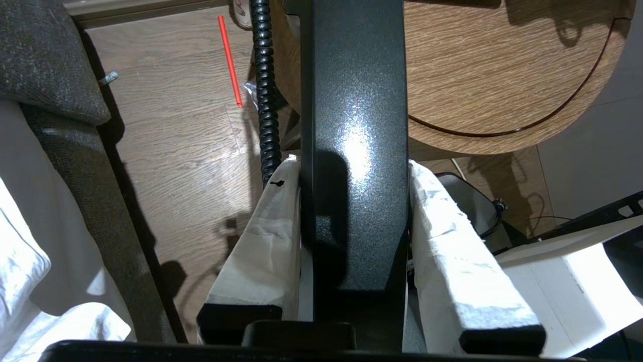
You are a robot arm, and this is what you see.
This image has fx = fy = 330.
- Which is farther out, the red stick at (230, 61) or the surface at (434, 144)?
- The red stick at (230, 61) is farther.
- If I'm looking through this camera, how far away is the surface at (67, 178)?
- I'd say 45.9 centimetres.
- Say the depth of the surface at (518, 44).
- Estimated at 31.2 centimetres.
- Tell me the distance from the camera to the surface at (176, 282).
- It's 78.5 centimetres away.
- What's the distance to the surface at (474, 78) from the camera position?
- It's 30.1 centimetres away.
- the depth at the surface at (212, 248)?
- I'd estimate 80.4 centimetres.
- From this vantage point, how far off is the surface at (60, 67)?
- Close to 48.2 centimetres.
